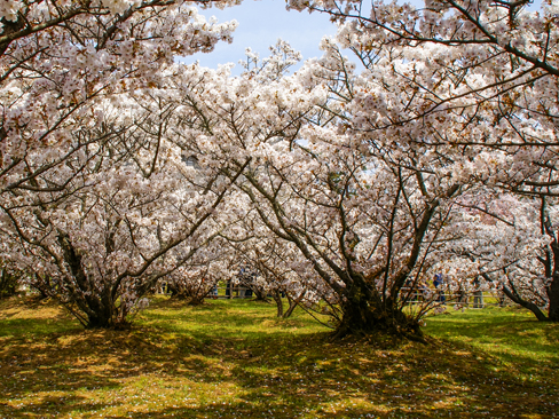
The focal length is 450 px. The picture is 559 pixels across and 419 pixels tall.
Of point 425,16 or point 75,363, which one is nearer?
point 425,16

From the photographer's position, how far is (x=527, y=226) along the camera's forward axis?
1315 cm

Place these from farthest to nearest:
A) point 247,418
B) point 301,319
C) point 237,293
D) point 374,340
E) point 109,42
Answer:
point 237,293 > point 301,319 > point 374,340 > point 247,418 > point 109,42

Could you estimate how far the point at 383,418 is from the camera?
5.50 m

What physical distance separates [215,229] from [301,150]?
13.2 ft

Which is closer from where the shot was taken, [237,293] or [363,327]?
[363,327]

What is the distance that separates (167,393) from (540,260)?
11301 millimetres

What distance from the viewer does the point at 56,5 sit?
2966 mm

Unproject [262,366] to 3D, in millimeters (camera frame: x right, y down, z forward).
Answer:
(-324, 2893, 8487)

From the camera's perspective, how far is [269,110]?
8600 mm

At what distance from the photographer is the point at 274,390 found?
22.2 feet

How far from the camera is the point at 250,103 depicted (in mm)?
8413

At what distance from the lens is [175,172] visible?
10.3 meters

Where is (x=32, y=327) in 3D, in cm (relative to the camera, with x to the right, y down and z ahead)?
(-675, 325, 1199)

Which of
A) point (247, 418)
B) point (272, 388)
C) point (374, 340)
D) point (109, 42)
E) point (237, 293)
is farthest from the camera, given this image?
point (237, 293)

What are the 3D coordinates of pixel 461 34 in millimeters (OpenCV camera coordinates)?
(1896, -1841, 4903)

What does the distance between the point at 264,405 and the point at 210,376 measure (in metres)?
2.10

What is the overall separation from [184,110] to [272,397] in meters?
6.67

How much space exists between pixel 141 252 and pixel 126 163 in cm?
289

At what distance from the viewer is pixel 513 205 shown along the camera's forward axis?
45.8ft

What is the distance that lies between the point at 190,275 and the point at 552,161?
13036mm

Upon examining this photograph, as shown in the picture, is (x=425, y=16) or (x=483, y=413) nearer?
(x=425, y=16)

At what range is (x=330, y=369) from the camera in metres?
7.95
